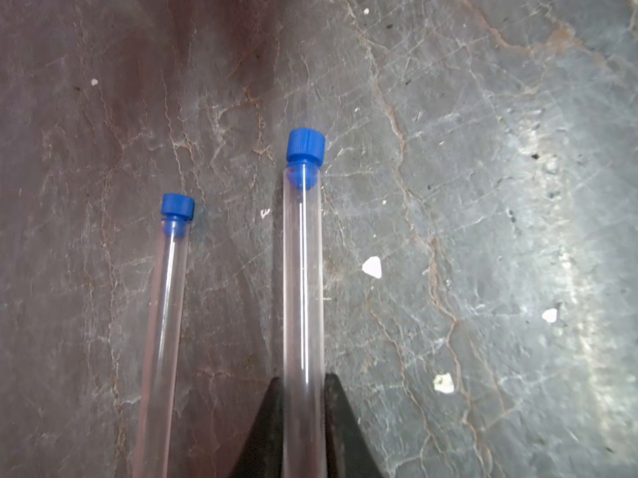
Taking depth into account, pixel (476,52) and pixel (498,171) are 54 mm apart.
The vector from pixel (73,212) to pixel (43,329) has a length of 73 mm.
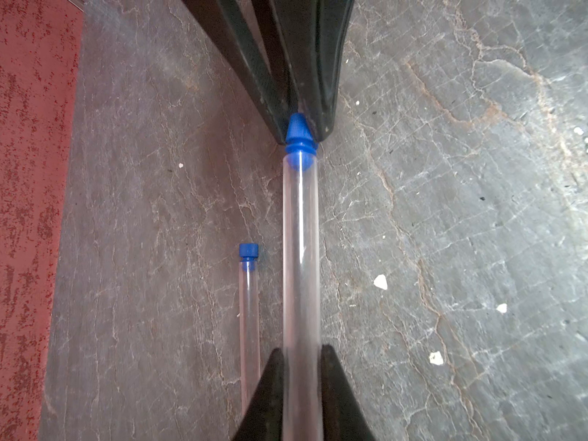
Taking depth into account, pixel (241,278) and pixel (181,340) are 90 mm apart.
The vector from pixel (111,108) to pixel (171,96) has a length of 146 mm.
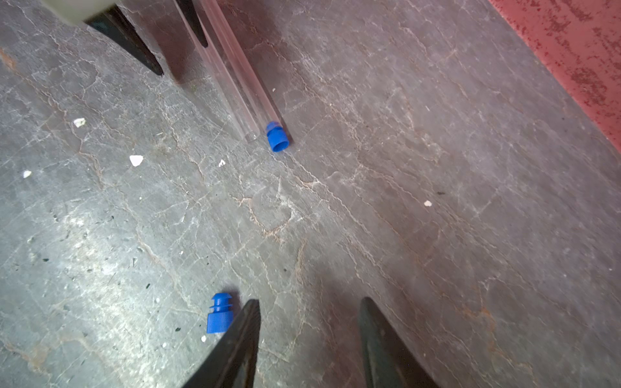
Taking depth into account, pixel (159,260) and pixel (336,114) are 179 mm apart.
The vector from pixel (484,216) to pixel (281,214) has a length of 193 mm.
